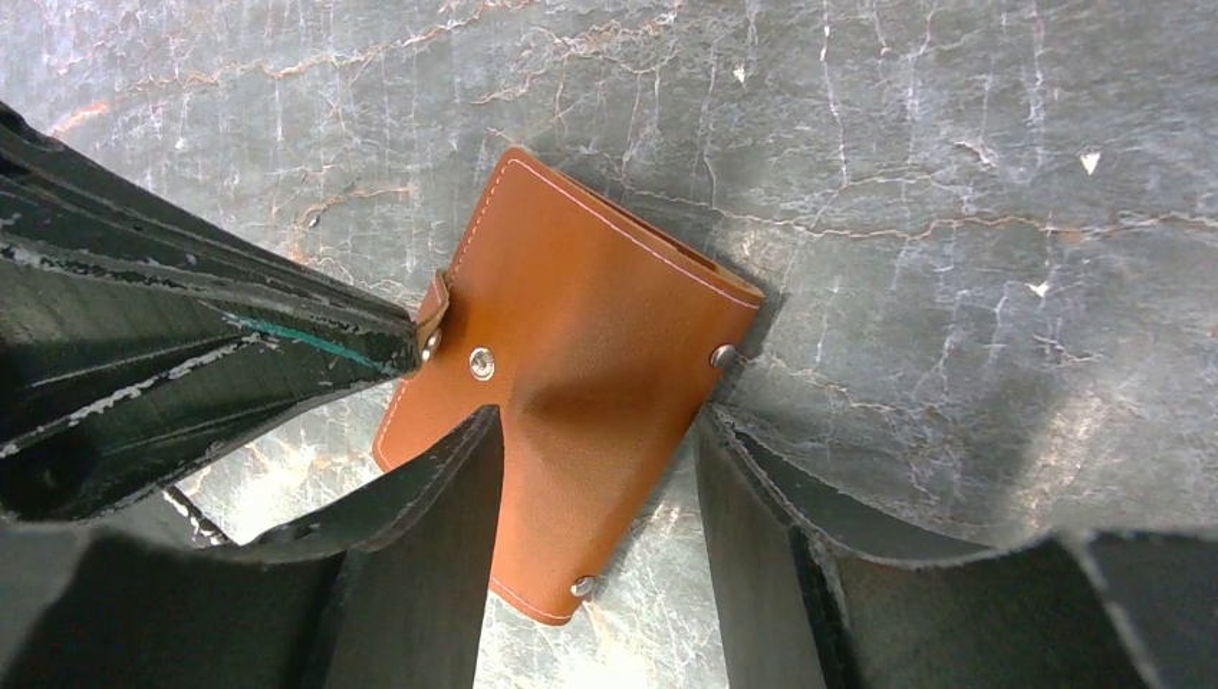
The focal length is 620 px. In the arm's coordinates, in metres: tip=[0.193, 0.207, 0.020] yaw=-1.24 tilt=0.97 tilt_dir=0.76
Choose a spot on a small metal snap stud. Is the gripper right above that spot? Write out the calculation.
Small metal snap stud: pixel (480, 358)
Going straight down, the gripper lands at: (603, 415)
Error right in the image ≈ -0.036 m
Error up in the image ≈ 0.013 m
Image right, in the arm's axes = (cos(yaw), sin(yaw)) = (cos(-1.24), sin(-1.24)) = (0.325, -0.946)
Image up, in the arm's axes = (-sin(yaw), cos(yaw)) = (0.946, 0.325)
Move = error right × image right + error up × image up = -0.036 × (0.325, -0.946) + 0.013 × (0.946, 0.325) = (0.001, 0.038) m
Goal = tip + move = (0.193, 0.207) + (0.001, 0.038) = (0.194, 0.245) m
Distance to move = √(0.001² + 0.038²) = 0.038 m
Lined up (within 0.02 m)? 0.038 ≥ 0.02, so no
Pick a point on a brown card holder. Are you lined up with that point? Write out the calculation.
Brown card holder: pixel (589, 315)
Going straight down, the gripper lands at: (603, 415)
Error right in the image ≈ -0.003 m
Error up in the image ≈ 0.025 m
Image right, in the arm's axes = (cos(yaw), sin(yaw)) = (cos(-1.24), sin(-1.24)) = (0.325, -0.946)
Image up, in the arm's axes = (-sin(yaw), cos(yaw)) = (0.946, 0.325)
Move = error right × image right + error up × image up = -0.003 × (0.325, -0.946) + 0.025 × (0.946, 0.325) = (0.023, 0.011) m
Goal = tip + move = (0.193, 0.207) + (0.023, 0.011) = (0.216, 0.218) m
Distance to move = √(0.023² + 0.011²) = 0.025 m
Lined up (within 0.02 m)? 0.025 ≥ 0.02, so no
